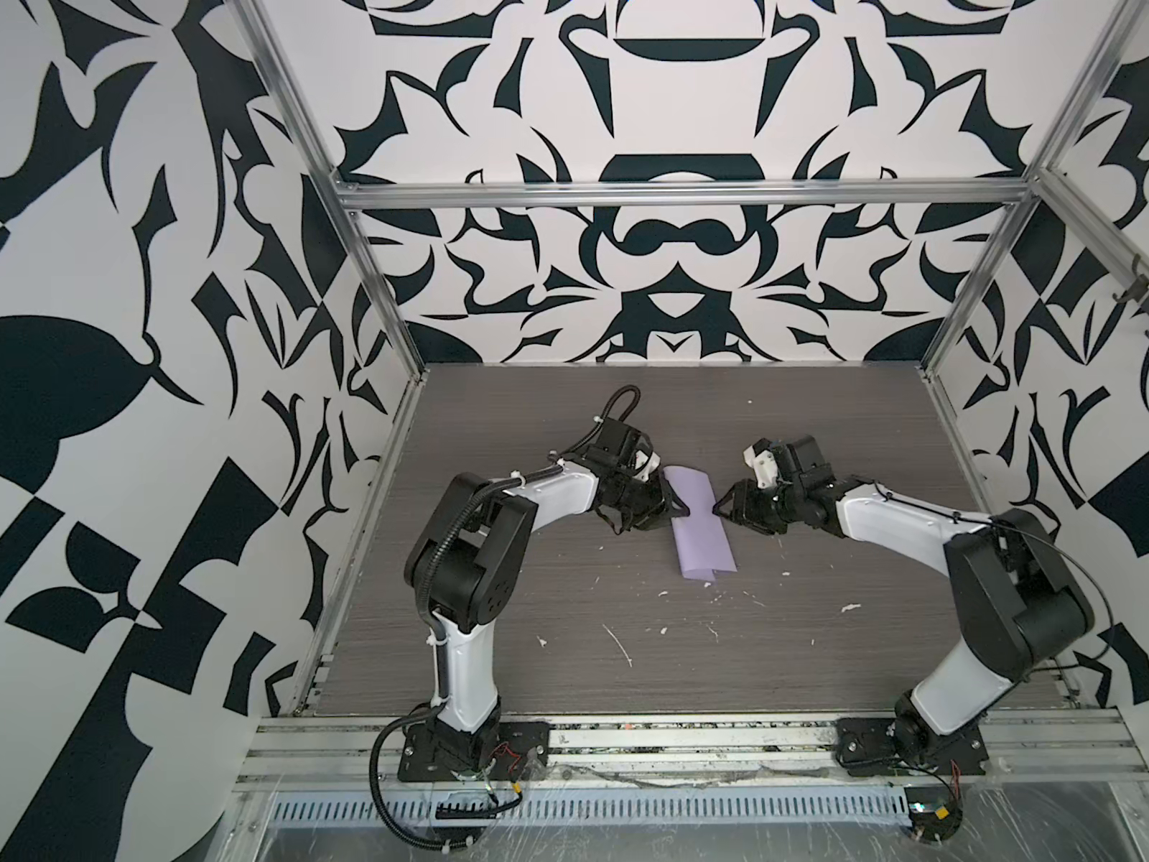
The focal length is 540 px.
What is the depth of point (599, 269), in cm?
110.4
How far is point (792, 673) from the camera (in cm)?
82.6
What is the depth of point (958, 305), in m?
1.151
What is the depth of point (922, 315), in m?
1.195
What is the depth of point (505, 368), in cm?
127.2
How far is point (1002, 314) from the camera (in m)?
1.052
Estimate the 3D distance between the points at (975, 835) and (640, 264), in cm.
103.1
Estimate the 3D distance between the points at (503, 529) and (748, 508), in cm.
42.0
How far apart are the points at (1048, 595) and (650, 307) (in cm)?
86.9
